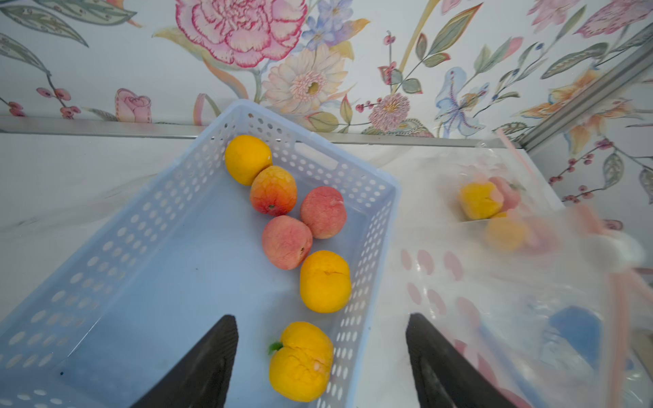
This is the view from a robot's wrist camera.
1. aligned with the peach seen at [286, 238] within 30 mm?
no
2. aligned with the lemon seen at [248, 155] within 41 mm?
no
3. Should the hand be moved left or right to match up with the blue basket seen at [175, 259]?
Measured against the claw, the blue basket seen at [175, 259] lies left.
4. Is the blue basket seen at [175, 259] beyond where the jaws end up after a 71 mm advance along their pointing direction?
yes
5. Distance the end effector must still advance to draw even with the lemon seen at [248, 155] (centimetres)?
Ignoring sideways offset, the lemon seen at [248, 155] is ahead of the fingertips along the tool axis by 22 cm.
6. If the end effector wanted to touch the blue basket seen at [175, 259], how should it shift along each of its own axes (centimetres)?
The fingertips will meet the blue basket seen at [175, 259] after a gripper-frame move of 17 cm left, 9 cm down and 15 cm forward.
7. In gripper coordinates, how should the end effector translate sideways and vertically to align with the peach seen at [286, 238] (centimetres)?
The sideways and vertical offset from the gripper's axis to the peach seen at [286, 238] is 4 cm left and 7 cm down.
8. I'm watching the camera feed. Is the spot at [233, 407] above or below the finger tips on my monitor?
The spot at [233, 407] appears below the finger tips in the 2D image.
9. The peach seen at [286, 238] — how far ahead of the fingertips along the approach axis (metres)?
The forward distance from the fingertips along the approach axis to the peach seen at [286, 238] is 0.15 m.
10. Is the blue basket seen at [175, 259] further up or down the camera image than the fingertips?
In the camera image, the blue basket seen at [175, 259] appears further up.
